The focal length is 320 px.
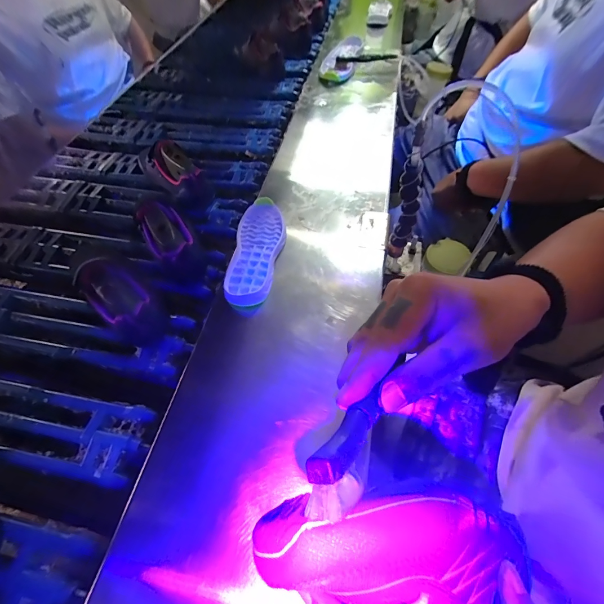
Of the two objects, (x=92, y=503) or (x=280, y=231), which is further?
(x=280, y=231)

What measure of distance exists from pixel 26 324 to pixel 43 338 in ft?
0.144

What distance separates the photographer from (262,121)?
84.8cm

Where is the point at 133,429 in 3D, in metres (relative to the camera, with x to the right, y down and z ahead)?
(-0.217, 0.164, 0.415)

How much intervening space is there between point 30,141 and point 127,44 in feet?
0.996

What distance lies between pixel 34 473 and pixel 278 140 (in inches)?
29.84

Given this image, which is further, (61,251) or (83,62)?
(83,62)

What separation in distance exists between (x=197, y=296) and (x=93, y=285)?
0.143 metres

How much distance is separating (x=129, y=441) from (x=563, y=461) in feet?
1.504

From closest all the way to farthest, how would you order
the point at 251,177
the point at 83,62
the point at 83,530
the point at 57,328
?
the point at 83,530
the point at 57,328
the point at 251,177
the point at 83,62

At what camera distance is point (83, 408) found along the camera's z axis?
1.406ft

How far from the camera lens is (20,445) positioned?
15.91 inches

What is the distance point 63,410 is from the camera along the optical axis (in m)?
0.428

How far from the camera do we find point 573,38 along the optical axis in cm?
54.2

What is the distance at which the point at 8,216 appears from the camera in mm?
645

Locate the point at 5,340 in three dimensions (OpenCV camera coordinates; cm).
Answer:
(-45.3, 5.9, 49.1)

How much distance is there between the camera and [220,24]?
119.1 centimetres

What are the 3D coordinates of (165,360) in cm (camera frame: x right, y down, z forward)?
(-19.5, 8.4, 46.1)

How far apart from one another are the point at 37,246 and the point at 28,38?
0.513m

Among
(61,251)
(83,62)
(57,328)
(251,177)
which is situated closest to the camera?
(57,328)

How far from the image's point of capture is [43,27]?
0.717 m

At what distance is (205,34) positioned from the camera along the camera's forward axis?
123.3cm

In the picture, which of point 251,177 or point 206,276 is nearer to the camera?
point 206,276
